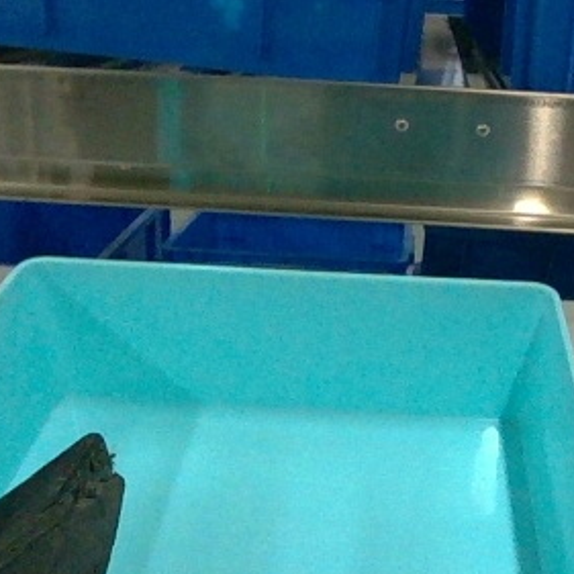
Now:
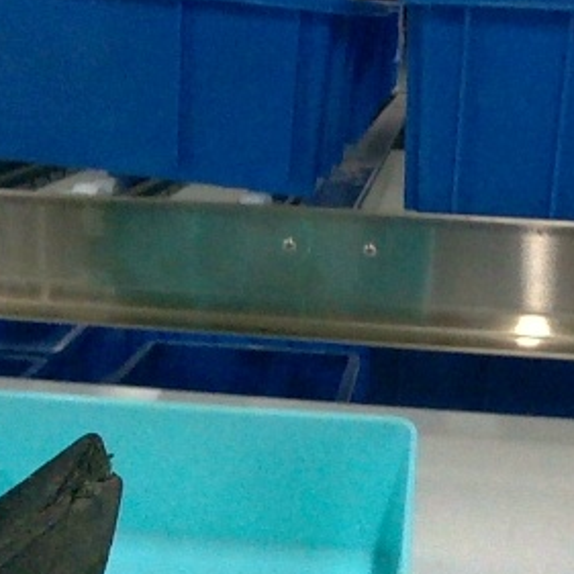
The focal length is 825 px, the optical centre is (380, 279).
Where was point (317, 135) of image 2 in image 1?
[403, 27]
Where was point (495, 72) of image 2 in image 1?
out of view
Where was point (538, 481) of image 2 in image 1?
out of view
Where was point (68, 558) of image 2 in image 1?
on the gripper
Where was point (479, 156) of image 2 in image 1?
out of view
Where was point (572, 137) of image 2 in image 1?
out of view
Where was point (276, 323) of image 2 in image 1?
[386, 206]
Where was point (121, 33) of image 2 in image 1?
out of view
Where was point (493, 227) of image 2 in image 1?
out of view
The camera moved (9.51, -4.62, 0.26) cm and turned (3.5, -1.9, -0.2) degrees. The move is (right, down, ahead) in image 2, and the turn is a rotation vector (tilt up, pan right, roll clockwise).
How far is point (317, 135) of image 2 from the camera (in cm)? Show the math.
Same point in image 1: (403, 27)
Lens distortion: small
Corrected for the turn = (403, 27) rotated by (-3.5, 1.9, 0.2) degrees = (431, 81)
Shift in x = 431 − 317 = 114 px
Pixels from centre = 431 − 380 = 51 px
Depth = (focal length × move right − pixels from centre × move ahead) / shift = (825 × 9.51 − 51 × 0.26) / 114 = (7845.75 − 13.26) / 114 = 7832.49 / 114 = 68.7 cm
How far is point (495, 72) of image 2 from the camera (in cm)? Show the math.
Same point in image 1: out of view, so can't triangulate
Depth by eye ≈ 52.8 cm
